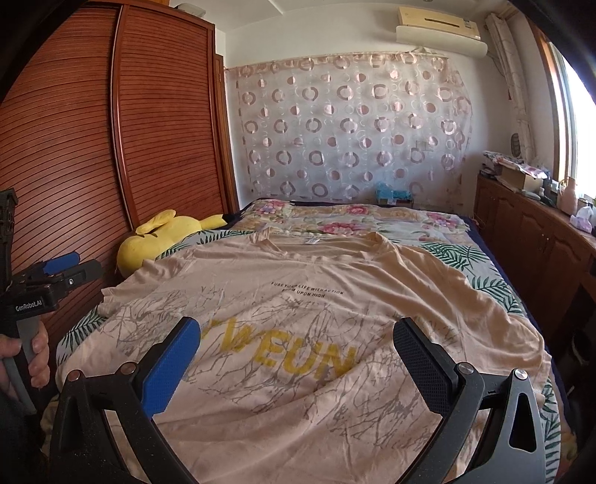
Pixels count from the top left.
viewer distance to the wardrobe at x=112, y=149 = 0.63 meters
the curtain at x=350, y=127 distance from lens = 1.78 meters
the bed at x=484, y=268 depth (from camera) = 0.30 meters
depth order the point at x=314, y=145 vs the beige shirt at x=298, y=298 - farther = the point at x=314, y=145
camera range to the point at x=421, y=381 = 0.07 meters
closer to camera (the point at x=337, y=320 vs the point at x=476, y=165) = the point at x=337, y=320
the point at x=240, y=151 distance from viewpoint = 2.16 meters
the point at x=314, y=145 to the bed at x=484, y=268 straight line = 1.94 meters
